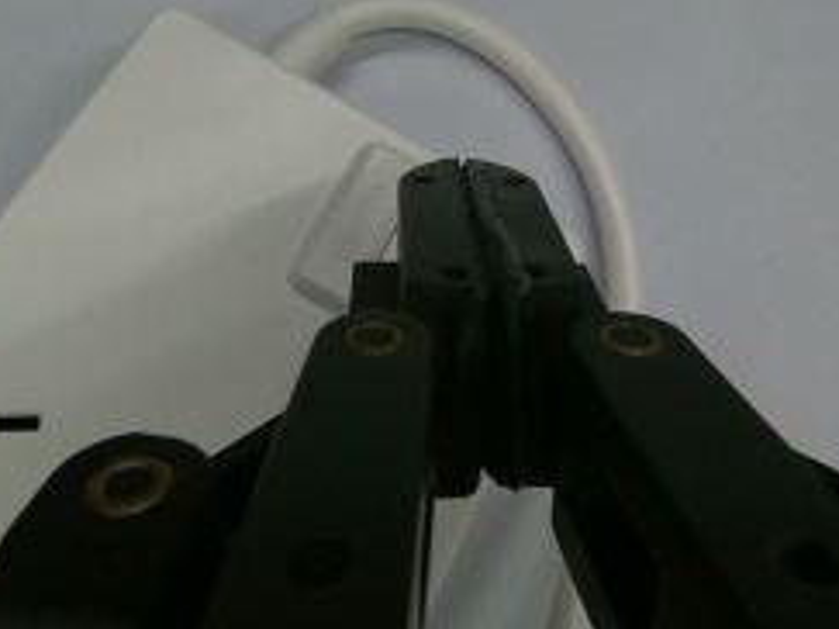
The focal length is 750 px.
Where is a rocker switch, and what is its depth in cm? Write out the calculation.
Location: (357, 226)
Endpoints: (314, 303), (407, 153)
Apparent span = sqrt((407 - 314)^2 + (303 - 153)^2) = 176 px
True span ≈ 3.0 cm
Depth = focal length * true span / apparent span = 750 * 3.0 / 176 = 12.8 cm
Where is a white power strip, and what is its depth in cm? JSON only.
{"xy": [108, 305], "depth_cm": 11.4}
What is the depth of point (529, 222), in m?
0.09
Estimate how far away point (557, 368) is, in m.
0.08
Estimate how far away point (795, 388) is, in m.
0.16
